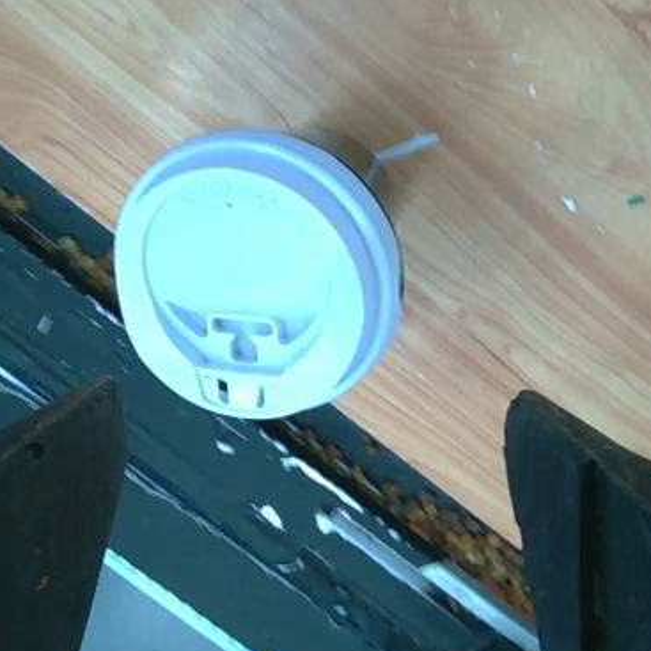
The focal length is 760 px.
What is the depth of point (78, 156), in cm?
33.1
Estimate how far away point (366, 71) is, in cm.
29.7
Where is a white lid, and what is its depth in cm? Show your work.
Position in the image: (259, 263)
Opposite edges: (243, 129), (275, 417)
Span in the image = √((275 − 243)² + (417 − 129)²) = 290 px
Physical span ≈ 8.5 cm
Depth = focal length × physical span ÷ span in the image = 760 × 8.5 ÷ 290 = 22.3 cm
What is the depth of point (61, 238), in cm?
36.7
